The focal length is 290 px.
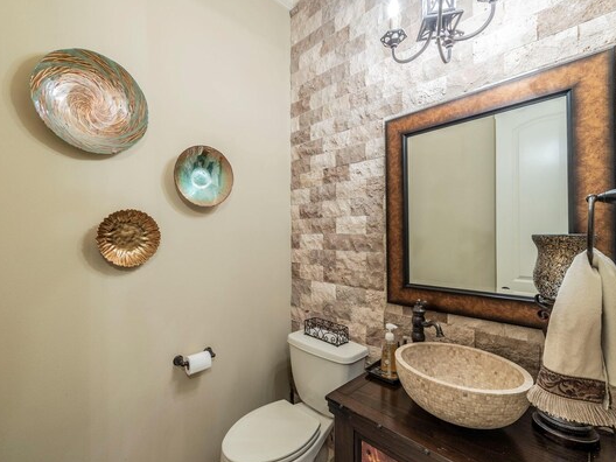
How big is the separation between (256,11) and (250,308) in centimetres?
187

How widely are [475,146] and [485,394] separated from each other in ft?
3.12

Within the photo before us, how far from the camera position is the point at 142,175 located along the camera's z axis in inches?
53.3

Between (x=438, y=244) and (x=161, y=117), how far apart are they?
148 cm

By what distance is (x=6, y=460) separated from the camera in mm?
991

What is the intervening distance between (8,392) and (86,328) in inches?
12.2

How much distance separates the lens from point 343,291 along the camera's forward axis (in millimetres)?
1721

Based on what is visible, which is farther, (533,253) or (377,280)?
(377,280)

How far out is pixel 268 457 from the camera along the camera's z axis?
119cm

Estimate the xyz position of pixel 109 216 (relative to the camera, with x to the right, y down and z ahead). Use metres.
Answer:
(-0.89, -0.06, 1.23)

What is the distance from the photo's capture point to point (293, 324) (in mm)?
2002

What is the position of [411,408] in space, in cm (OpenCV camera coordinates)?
(36, 64, 106)

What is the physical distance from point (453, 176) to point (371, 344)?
936mm

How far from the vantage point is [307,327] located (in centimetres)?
172

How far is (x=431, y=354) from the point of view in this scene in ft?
4.08

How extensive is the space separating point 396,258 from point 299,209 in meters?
0.76

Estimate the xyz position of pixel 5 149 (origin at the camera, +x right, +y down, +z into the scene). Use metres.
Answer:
(-1.14, -0.30, 1.01)

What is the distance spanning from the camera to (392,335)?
1273mm

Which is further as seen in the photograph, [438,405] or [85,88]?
[85,88]

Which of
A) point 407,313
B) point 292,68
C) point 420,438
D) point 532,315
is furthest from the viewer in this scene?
point 292,68

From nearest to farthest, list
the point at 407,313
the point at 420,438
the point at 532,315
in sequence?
the point at 420,438 → the point at 532,315 → the point at 407,313

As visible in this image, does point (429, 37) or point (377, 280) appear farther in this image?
point (377, 280)

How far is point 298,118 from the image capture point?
1986mm
